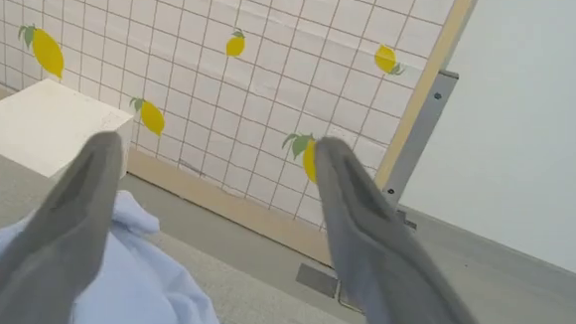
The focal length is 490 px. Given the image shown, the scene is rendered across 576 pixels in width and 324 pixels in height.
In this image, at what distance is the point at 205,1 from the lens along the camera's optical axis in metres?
0.776

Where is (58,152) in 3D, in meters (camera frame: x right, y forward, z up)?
(-0.378, 0.767, 0.012)

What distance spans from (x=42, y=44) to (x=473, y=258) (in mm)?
979

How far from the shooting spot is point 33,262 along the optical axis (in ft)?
0.226

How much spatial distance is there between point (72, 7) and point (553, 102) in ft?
2.843

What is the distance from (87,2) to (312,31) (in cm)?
41.8

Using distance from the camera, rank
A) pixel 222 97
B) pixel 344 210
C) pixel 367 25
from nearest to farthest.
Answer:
pixel 344 210, pixel 367 25, pixel 222 97

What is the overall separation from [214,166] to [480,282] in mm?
574

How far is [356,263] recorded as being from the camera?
86mm

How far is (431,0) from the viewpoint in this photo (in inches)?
27.47

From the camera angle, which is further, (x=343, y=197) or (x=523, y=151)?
(x=523, y=151)

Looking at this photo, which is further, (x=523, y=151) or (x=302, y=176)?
(x=523, y=151)

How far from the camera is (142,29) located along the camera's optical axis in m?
0.827

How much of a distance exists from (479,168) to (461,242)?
172 mm

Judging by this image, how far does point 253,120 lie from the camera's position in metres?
0.860

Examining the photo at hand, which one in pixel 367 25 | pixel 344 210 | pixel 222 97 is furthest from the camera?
pixel 222 97

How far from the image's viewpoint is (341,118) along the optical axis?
81.6 centimetres

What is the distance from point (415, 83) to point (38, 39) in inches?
27.93

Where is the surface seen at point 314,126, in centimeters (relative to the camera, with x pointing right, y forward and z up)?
(4.3, 83.5, 6.0)

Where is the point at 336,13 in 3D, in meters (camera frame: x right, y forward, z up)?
(0.072, 0.736, 0.222)

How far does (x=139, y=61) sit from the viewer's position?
2.825 feet

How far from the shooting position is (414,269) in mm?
80

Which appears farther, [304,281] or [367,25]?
[304,281]
